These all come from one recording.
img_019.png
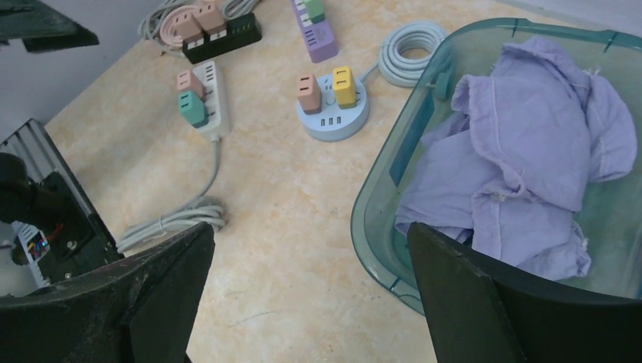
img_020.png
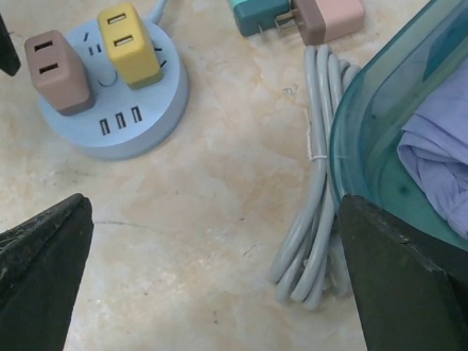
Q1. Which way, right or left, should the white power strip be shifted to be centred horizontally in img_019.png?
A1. Right

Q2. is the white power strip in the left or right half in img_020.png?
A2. Left

